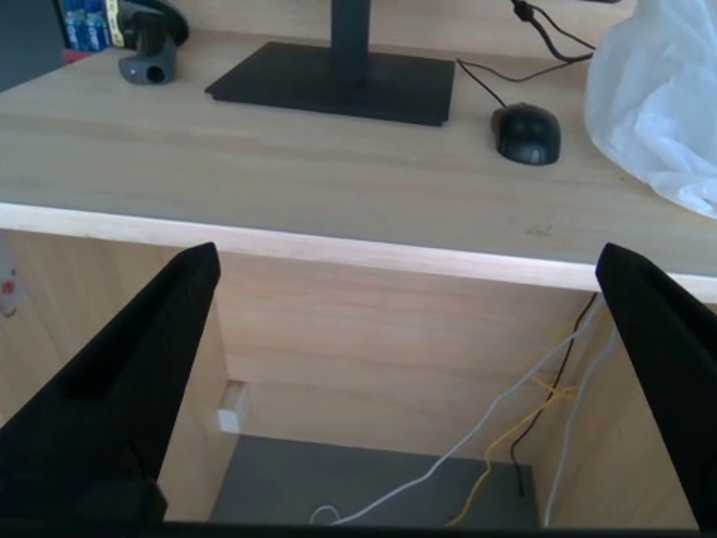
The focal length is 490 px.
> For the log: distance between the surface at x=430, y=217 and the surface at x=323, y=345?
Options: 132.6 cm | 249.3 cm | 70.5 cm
70.5 cm
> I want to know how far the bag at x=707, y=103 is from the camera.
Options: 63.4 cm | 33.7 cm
33.7 cm
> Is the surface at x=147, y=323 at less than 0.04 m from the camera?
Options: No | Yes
No
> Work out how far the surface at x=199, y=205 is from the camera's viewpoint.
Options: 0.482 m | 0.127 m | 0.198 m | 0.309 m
0.309 m
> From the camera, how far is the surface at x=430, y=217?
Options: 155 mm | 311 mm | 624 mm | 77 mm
311 mm
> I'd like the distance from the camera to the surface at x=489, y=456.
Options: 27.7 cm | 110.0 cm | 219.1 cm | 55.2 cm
110.0 cm
